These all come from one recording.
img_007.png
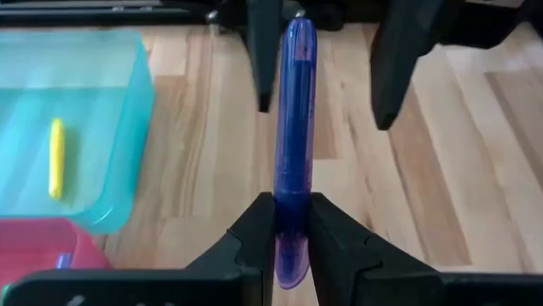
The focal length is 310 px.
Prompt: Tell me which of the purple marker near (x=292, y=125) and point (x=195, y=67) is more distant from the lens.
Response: point (x=195, y=67)

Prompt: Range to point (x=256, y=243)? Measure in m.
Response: 0.068

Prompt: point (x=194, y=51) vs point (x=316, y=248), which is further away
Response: point (x=194, y=51)

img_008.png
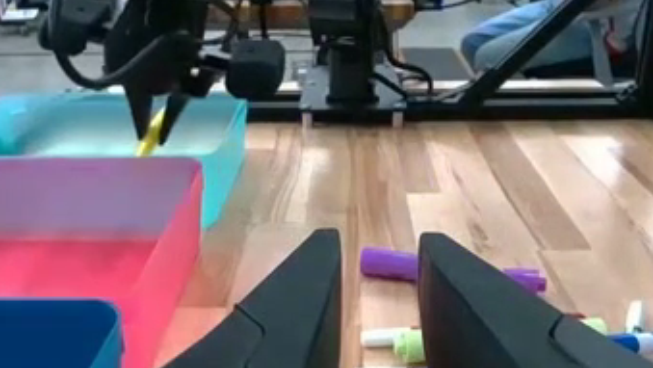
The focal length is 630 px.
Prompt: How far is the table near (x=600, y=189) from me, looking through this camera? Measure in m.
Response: 0.519

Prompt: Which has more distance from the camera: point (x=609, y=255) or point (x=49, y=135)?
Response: point (x=49, y=135)

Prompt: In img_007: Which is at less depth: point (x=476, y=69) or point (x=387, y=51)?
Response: point (x=387, y=51)

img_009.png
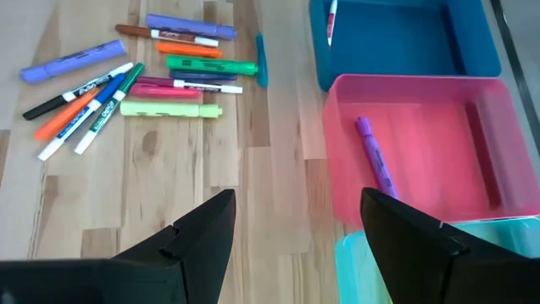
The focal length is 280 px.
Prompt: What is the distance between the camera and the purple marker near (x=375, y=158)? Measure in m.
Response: 0.368

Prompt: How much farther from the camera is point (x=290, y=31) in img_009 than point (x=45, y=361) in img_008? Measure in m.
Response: 0.096

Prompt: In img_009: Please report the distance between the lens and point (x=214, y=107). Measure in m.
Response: 0.355

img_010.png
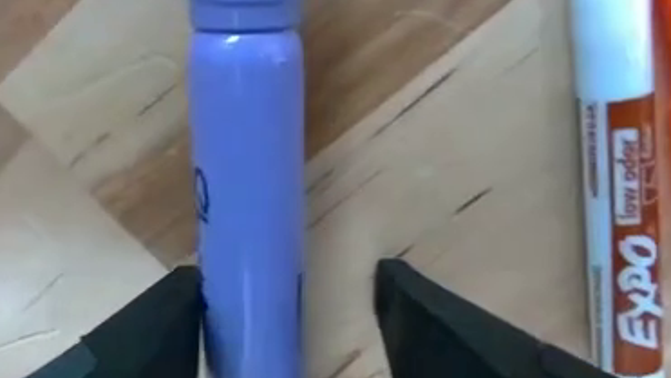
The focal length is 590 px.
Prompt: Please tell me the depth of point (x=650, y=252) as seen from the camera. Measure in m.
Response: 0.082

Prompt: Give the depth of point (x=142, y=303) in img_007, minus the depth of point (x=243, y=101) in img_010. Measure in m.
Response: -0.032

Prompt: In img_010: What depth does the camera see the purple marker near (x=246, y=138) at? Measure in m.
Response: 0.068

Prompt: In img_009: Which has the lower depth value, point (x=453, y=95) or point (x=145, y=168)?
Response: point (x=145, y=168)

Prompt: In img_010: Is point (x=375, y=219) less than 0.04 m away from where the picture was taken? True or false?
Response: false

